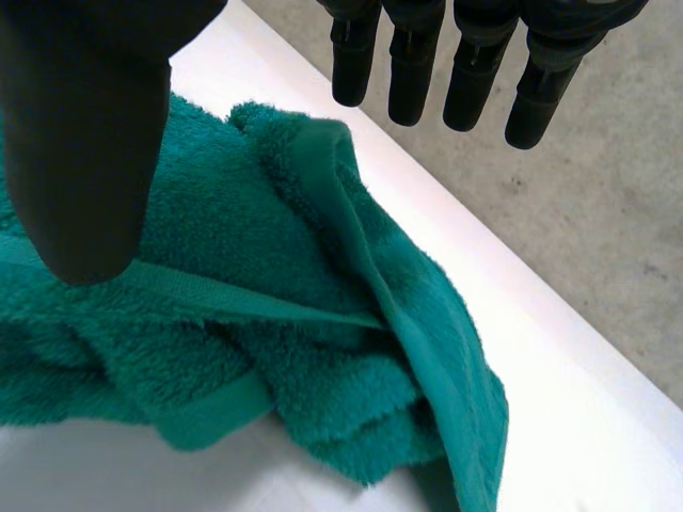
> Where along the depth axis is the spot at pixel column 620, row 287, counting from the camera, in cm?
around 57.5 cm
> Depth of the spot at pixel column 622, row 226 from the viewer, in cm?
around 55.6 cm
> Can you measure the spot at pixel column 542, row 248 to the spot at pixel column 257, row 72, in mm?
around 475 mm
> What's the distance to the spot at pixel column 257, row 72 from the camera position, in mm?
around 567 mm
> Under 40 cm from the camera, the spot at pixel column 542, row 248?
no
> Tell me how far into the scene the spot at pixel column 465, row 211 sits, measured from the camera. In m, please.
around 0.610 m
